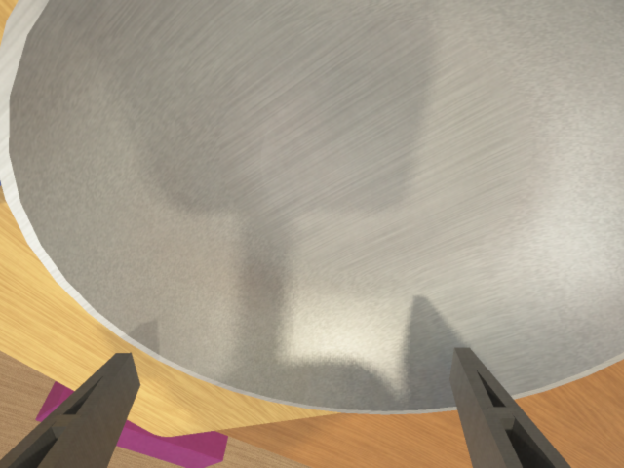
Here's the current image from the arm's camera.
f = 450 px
The distance from the camera to the point at column 134, row 279 is 13.6 cm.
The camera sees the bowl at column 380, row 182 at a depth of 13.2 cm.
The range from the camera to the point at column 322, row 327 is 16.7 cm.
